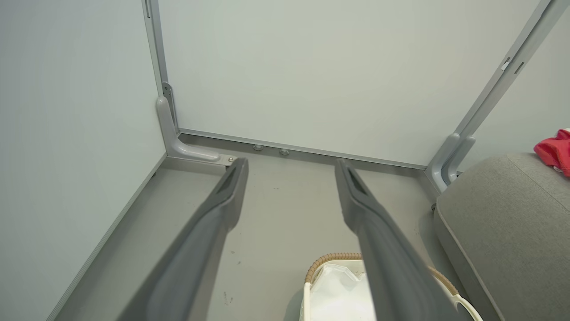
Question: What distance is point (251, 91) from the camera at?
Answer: It's roughly 63.3 cm from the lens.

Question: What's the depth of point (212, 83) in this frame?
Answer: Estimated at 61.4 cm.

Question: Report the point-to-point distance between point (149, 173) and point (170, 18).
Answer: Roughly 37.5 cm in a straight line.

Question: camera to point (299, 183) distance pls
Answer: About 71.0 cm from the camera.

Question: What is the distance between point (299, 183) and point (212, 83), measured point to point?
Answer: It's about 39.9 cm.

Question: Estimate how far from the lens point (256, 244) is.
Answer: About 52.7 cm from the camera.

